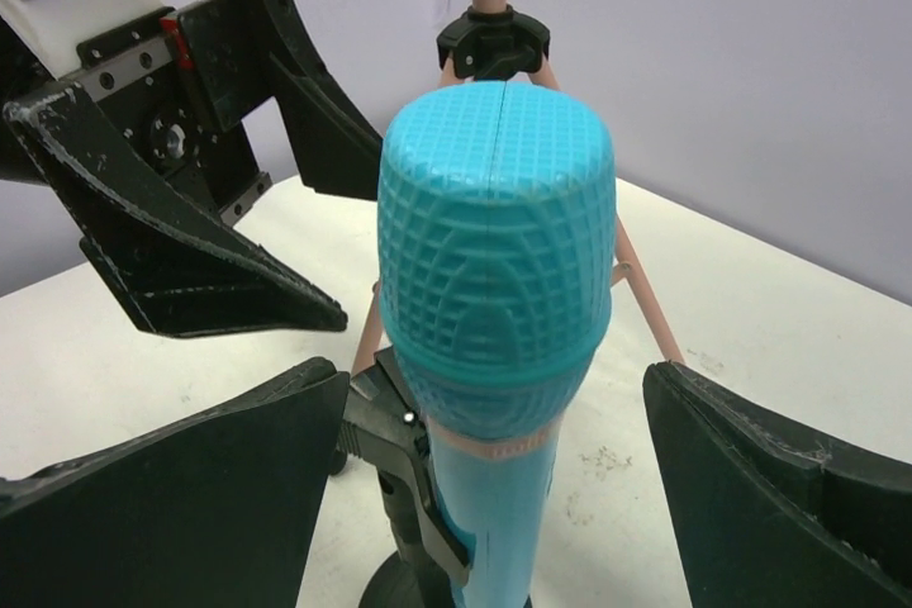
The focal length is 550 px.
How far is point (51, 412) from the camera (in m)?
0.473
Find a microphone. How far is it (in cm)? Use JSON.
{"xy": [498, 167], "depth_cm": 7.5}
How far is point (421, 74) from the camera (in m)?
0.882
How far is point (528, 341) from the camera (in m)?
0.088
